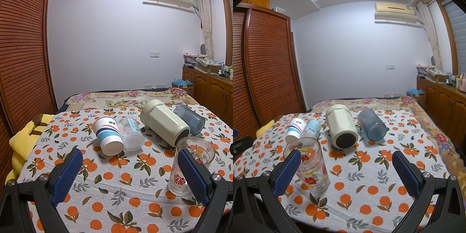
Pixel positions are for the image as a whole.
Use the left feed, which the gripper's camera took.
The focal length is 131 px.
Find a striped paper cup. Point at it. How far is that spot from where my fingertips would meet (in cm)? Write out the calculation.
Where the fingertips would meet: at (130, 148), depth: about 13.1 cm
Striped paper cup: at (107, 135), depth: about 28.9 cm
Forward = object depth - fingertip depth = 28.9 - 13.1 = 15.8 cm
Right of the fingertips: about -5.3 cm
Down from the fingertips: about 1.4 cm
Distance = sqrt(forward^2 + right^2 + down^2) = sqrt(15.8^2 + (-5.3)^2 + 1.4^2) = 16.7 cm
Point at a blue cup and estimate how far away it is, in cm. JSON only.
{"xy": [190, 118], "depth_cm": 36.1}
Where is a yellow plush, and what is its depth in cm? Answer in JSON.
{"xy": [23, 141], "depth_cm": 41.1}
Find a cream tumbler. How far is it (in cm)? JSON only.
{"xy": [163, 124], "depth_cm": 32.0}
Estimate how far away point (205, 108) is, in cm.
54.5
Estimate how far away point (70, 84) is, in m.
2.094
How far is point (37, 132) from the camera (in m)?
0.522
